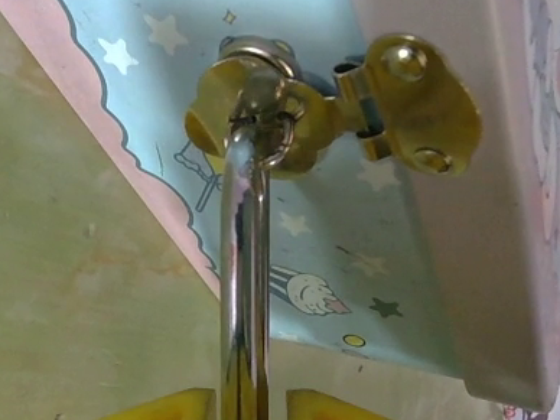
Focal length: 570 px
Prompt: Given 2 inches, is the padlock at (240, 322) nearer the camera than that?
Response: No.

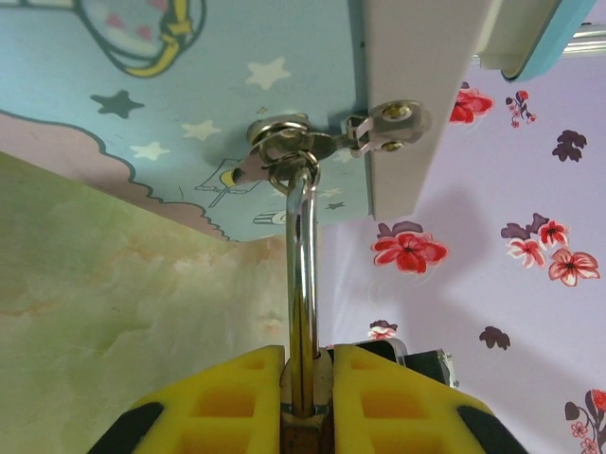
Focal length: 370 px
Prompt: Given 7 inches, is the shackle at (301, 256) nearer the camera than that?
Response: Yes.

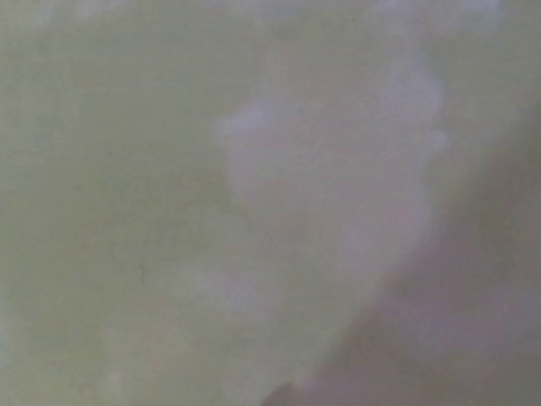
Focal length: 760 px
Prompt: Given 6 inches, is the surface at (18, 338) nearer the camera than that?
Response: Yes.

